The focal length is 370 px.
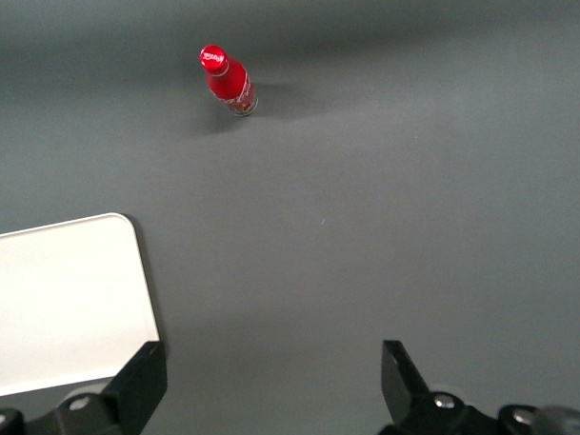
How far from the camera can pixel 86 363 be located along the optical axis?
2.034 ft

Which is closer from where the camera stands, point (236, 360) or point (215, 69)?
point (215, 69)

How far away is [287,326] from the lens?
0.60 m

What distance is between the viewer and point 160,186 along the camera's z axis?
1.952 ft

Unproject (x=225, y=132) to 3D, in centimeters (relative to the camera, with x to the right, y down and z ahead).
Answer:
(-10.3, -13.5, 58.6)

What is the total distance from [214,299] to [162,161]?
240 mm

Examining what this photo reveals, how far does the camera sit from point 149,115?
58.7 cm

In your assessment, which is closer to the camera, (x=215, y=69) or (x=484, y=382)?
(x=215, y=69)

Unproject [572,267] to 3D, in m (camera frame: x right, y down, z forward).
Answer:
(0.458, 0.082, 0.583)

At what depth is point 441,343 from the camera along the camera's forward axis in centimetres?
59.9

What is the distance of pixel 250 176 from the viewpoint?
0.59m

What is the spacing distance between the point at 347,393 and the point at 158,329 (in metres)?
0.33

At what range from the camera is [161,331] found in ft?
2.01

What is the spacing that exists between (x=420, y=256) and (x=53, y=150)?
24.38 inches

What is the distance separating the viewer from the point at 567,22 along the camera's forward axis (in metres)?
0.56

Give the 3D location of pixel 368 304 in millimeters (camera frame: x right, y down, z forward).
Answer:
(128, 142, 598)

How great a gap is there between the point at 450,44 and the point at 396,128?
0.15 m

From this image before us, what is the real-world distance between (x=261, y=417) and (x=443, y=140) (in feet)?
1.79

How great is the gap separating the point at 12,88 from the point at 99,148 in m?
0.17

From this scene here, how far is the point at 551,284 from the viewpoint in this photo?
1.923ft
